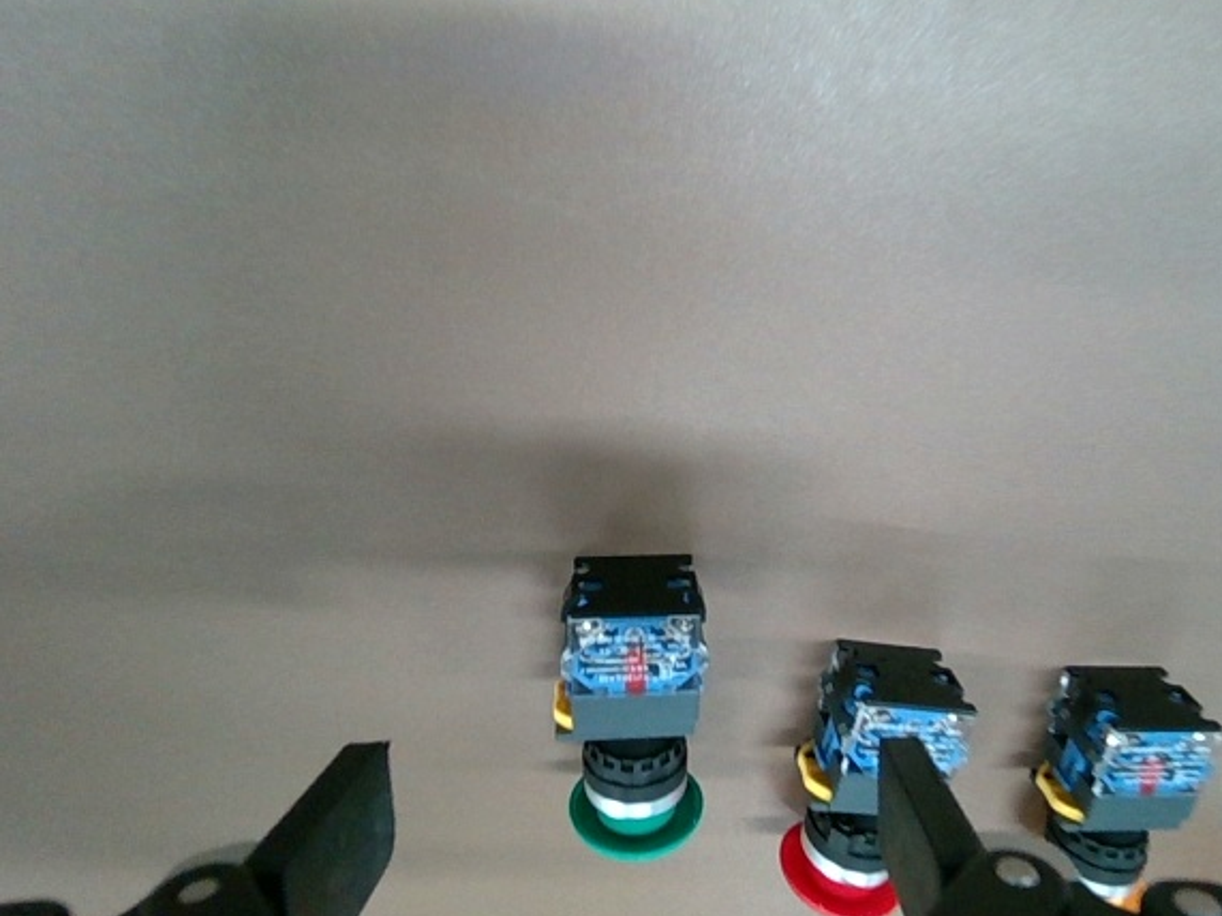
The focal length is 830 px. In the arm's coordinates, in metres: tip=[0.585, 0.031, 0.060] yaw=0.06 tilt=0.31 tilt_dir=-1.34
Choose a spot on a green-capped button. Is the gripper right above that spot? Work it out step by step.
Green-capped button: at (634, 726)
Spot straight below the gripper: (633, 631)
Error right in the image ≈ -0.001 m
Error up in the image ≈ -0.029 m
Image right, in the arm's axes = (cos(yaw), sin(yaw)) = (cos(0.06), sin(0.06)) = (0.998, 0.060)
Image up, in the arm's axes = (-sin(yaw), cos(yaw)) = (-0.060, 0.998)
Move = error right × image right + error up × image up = -0.001 × (0.998, 0.060) + (-0.029) × (-0.060, 0.998) = (0.001, -0.029) m
Target = tip + move = (0.585, 0.031) + (0.001, -0.029) = (0.586, 0.002) m
Length of the move = √(0.001² + (-0.029)²) = 0.029 m
Lined up (within 0.02 m)? 0.029 ≥ 0.02, so no
